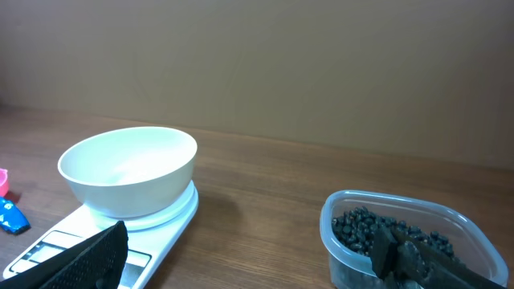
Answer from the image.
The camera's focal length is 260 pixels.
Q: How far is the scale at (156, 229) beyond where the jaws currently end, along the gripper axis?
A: 0.18 m
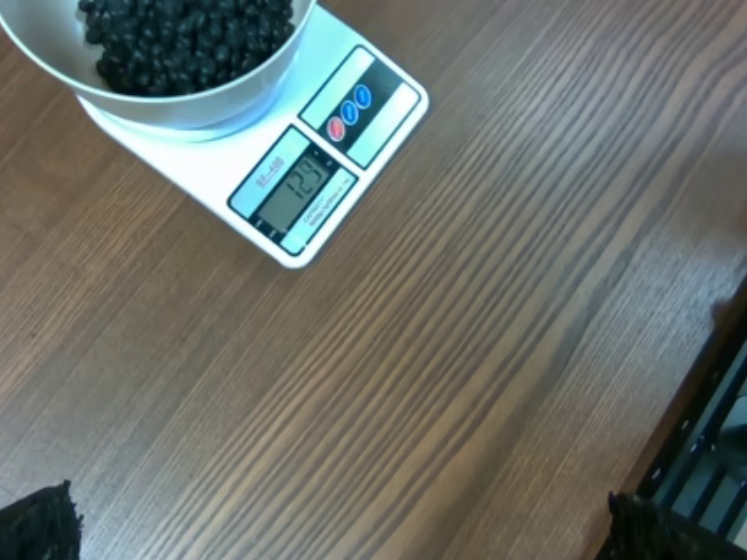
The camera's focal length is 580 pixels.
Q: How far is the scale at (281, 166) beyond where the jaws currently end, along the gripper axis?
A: 0.29 m
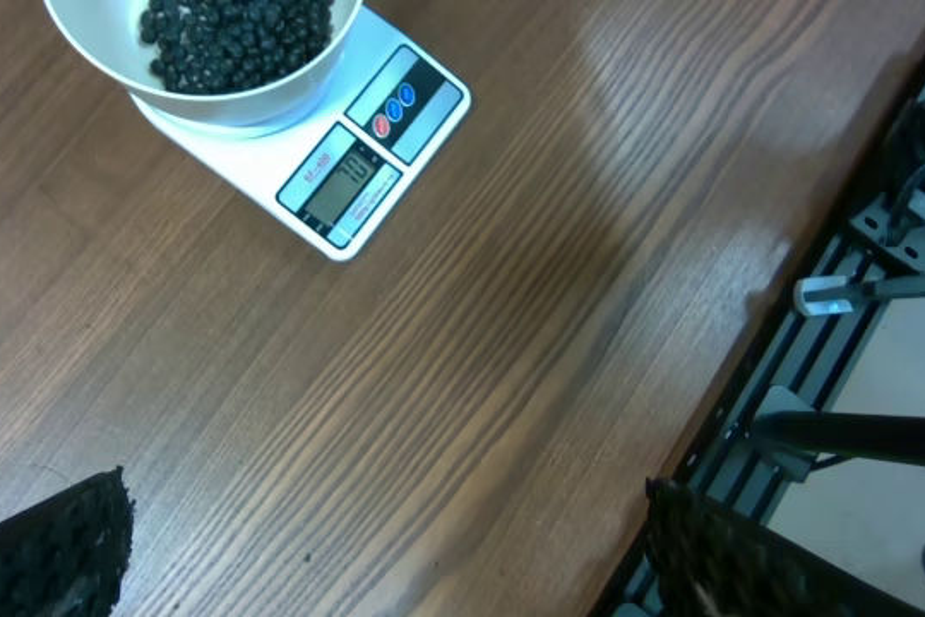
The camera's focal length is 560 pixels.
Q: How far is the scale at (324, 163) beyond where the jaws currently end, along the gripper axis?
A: 0.29 m
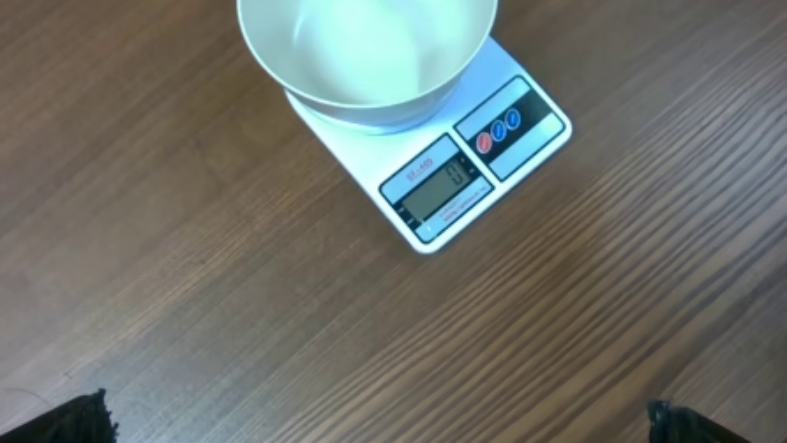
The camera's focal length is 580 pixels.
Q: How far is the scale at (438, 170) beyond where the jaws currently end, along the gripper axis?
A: 0.32 m
